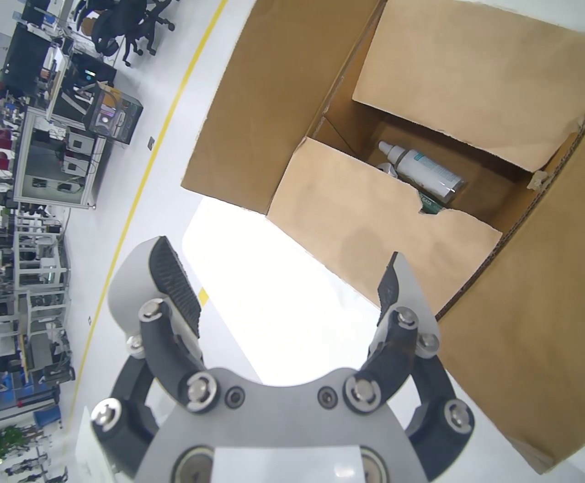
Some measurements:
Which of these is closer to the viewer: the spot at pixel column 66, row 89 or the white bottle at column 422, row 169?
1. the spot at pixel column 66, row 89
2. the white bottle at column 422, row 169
2
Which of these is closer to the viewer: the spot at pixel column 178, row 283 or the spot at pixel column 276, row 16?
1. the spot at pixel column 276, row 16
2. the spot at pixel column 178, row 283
2
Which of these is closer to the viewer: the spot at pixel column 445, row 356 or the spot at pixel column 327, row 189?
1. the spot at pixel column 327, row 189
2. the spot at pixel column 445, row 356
2
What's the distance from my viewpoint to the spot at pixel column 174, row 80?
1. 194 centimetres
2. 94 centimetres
1
